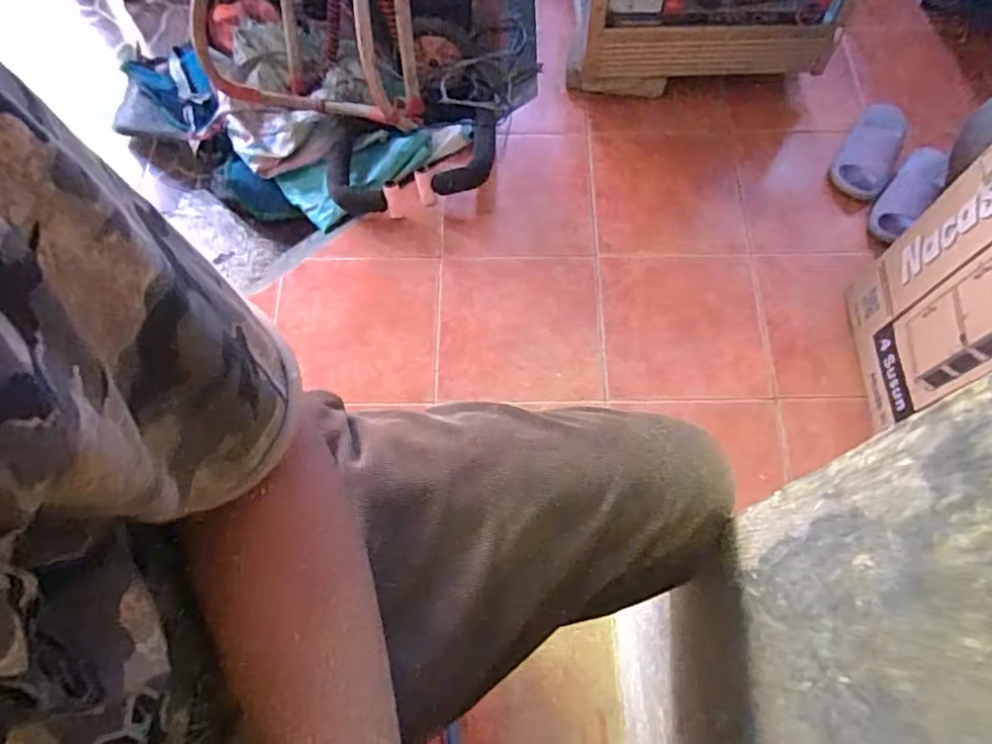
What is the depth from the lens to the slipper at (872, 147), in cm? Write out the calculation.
Edge pixels: (897, 107), (846, 196)
Actual size across the line of sight ≈ 21.2 cm
Apparent size = sqrt((897 - 846)^2 + (196 - 107)^2) = 103 px
Focal length ≈ 620 px
Depth = focal length * actual size / apparent size = 620 * 21.2 / 103 = 127.6 cm
